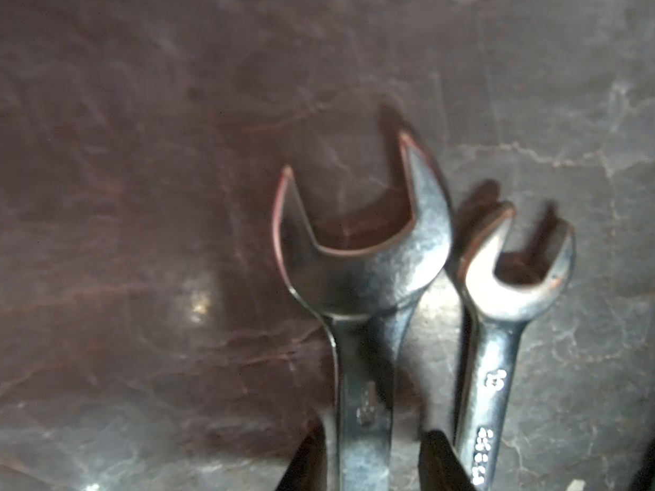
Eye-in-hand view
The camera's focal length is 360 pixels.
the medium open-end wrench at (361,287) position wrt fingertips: 3 mm to the left, 48 mm up and 1 mm back
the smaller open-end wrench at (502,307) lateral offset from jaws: 29 mm to the right
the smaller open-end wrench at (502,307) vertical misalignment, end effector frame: 40 mm up
